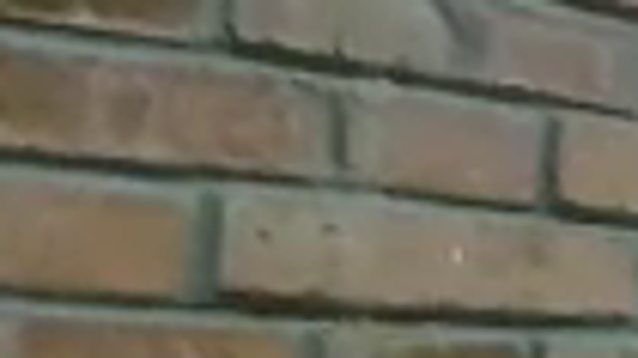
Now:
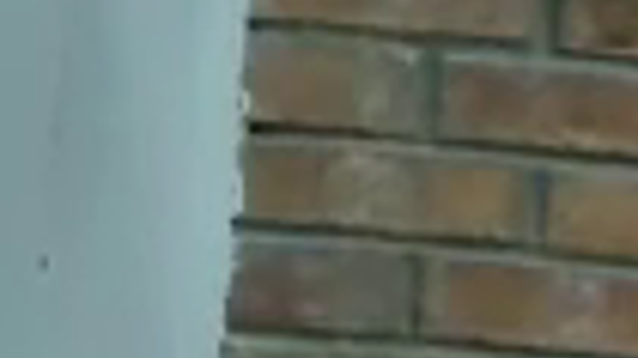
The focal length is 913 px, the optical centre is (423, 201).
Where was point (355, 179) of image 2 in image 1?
out of view
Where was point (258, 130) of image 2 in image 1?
out of view
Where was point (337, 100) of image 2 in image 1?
out of view
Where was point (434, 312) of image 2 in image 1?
out of view
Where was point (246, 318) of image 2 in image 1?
out of view
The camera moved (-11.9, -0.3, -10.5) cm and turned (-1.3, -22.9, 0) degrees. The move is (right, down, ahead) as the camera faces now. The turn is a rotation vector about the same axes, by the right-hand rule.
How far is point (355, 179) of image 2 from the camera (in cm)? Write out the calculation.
Match in image 1: out of view, so can't triangulate
Depth by eye ≈ 51.7 cm
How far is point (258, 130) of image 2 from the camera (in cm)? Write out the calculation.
Match in image 1: out of view, so can't triangulate
Depth by eye ≈ 51.8 cm
